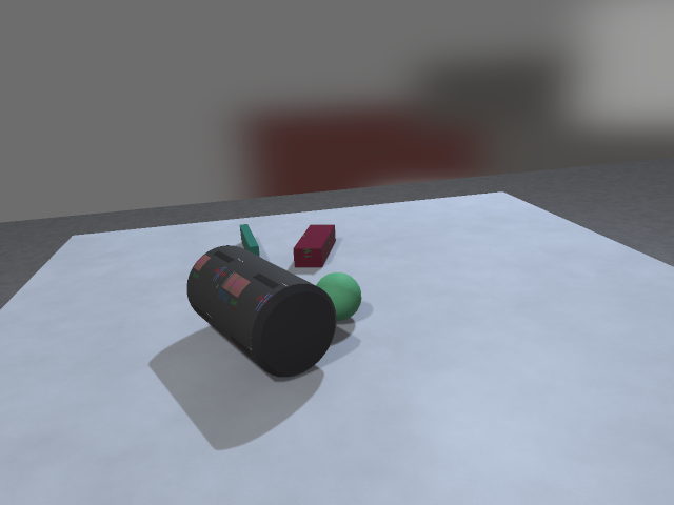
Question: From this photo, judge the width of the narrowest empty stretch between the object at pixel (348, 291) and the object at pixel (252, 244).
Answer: Around 143 mm

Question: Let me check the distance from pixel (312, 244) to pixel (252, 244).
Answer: Around 66 mm

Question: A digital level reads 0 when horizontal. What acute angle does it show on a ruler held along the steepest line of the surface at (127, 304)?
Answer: Around 0 deg

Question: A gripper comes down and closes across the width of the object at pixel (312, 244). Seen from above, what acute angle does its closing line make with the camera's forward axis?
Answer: Around 81 deg

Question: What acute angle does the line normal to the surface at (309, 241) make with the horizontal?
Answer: Around 90 deg

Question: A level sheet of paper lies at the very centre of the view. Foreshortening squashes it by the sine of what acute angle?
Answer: Around 19 deg

